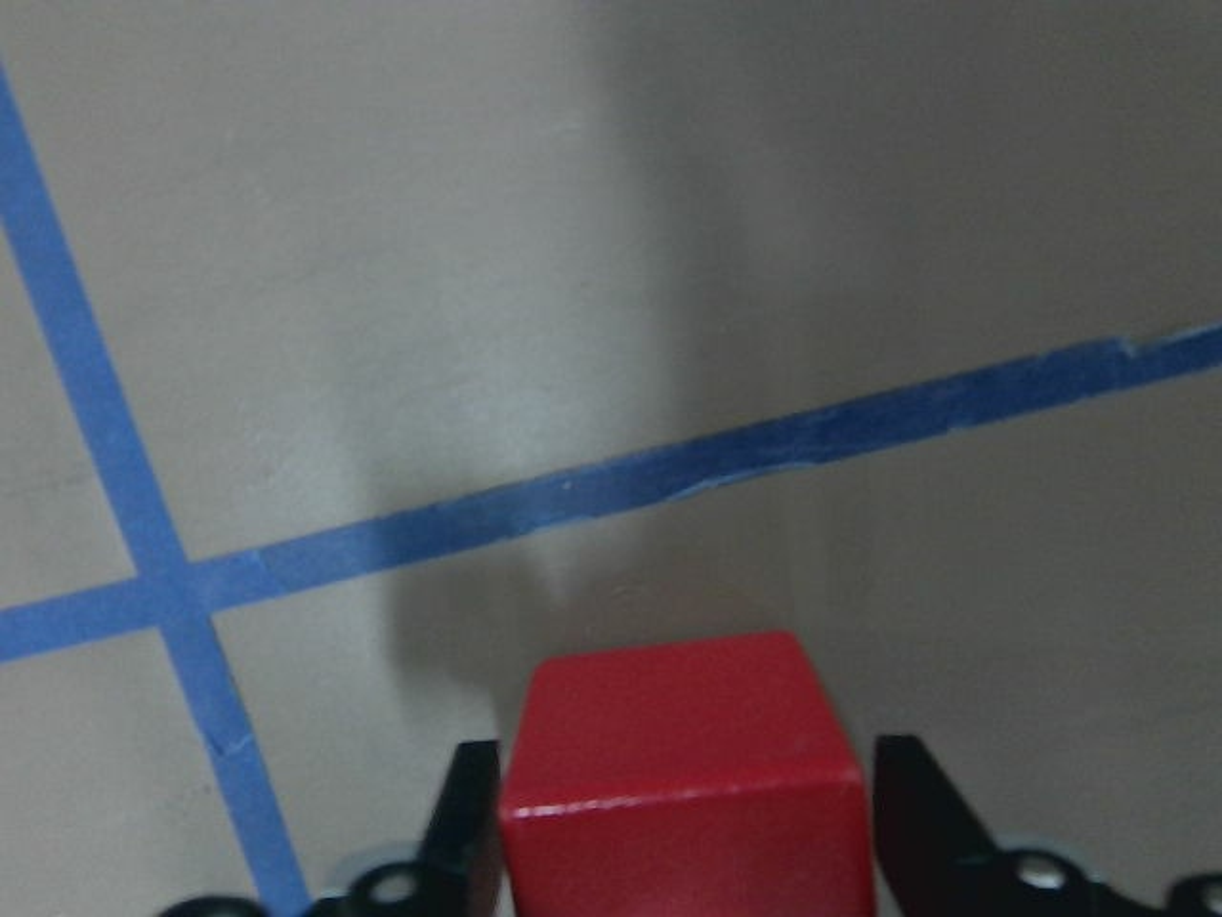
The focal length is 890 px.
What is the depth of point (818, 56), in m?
0.144
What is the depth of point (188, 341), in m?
0.154
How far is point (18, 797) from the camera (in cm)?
17.2
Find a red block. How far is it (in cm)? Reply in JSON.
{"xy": [684, 782], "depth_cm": 11.7}
